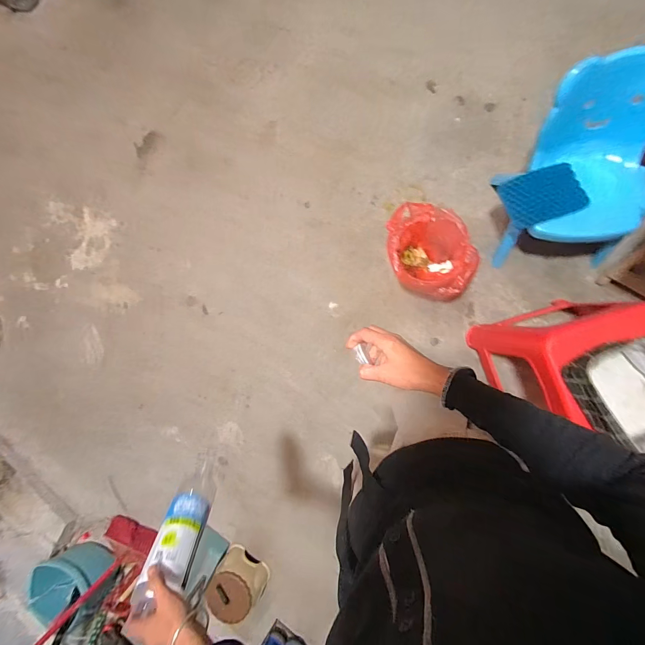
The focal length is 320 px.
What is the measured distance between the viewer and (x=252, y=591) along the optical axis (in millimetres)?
1279

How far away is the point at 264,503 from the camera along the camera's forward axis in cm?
138.9

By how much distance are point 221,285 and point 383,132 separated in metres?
0.973

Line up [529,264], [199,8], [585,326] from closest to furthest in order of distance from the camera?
[585,326], [529,264], [199,8]

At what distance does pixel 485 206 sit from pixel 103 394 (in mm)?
1946

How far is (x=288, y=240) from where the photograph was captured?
4.638 ft

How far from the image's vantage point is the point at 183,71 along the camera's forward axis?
5.170 feet

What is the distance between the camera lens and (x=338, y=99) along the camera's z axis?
4.649 feet

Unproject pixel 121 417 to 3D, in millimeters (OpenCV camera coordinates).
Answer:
(-987, 467, 1572)

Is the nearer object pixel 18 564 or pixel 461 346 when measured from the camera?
pixel 461 346

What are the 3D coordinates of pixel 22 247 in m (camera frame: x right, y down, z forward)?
(-1.558, -0.391, 1.666)

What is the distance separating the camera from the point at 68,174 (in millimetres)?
1543

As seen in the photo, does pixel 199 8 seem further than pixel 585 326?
Yes

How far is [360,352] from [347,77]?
146.7 cm

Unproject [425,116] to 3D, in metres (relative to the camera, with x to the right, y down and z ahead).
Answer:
(0.433, -0.864, 1.346)

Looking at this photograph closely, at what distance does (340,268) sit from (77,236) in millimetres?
1373

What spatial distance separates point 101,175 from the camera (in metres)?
1.556

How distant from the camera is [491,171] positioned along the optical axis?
1250 mm

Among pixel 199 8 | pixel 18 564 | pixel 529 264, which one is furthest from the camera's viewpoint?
pixel 199 8

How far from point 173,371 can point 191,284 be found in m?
0.427

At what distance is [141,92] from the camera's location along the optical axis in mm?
1592

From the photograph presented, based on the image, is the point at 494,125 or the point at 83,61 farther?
the point at 83,61

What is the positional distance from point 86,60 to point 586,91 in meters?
2.106
